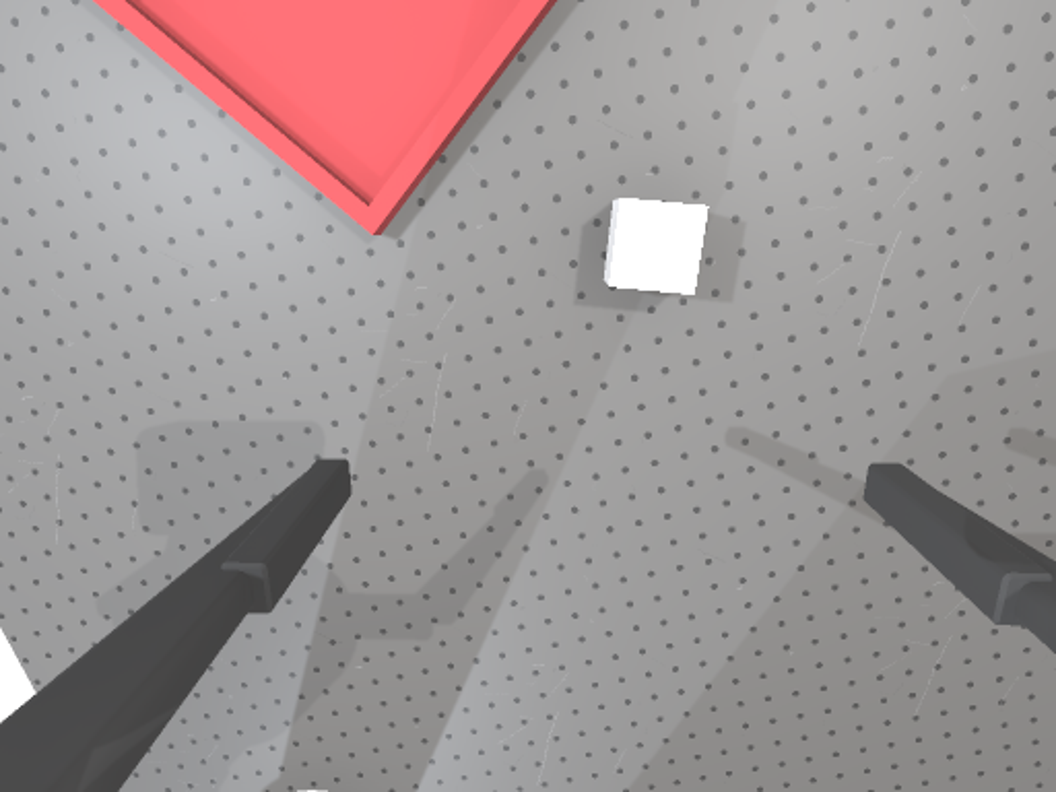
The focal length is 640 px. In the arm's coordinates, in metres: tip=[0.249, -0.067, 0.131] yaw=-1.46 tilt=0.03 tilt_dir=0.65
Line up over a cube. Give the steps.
Cube: pixel (654, 246)
Where the gripper would land: (579, 331)
Offset right in the picture: about 0.026 m
Offset up in the picture: about 0.036 m
Picture right, in the arm's axes = (cos(yaw), sin(yaw)) = (cos(-1.46), sin(-1.46)) = (0.111, -0.994)
Picture up, in the arm's axes = (-sin(yaw), cos(yaw)) = (0.994, 0.111)
Move = offset right * picture right + offset up * picture up = 0.026 * (0.111, -0.994) + 0.036 * (0.994, 0.111) = (0.039, -0.022) m
New position = tip + move = (0.249, -0.067) + (0.039, -0.022) = (0.288, -0.089) m
Distance to move = sqrt(0.039^2 + (-0.022)^2) = 0.045 m
Lined up already (within 0.02 m)? 0.045 >= 0.02, so no
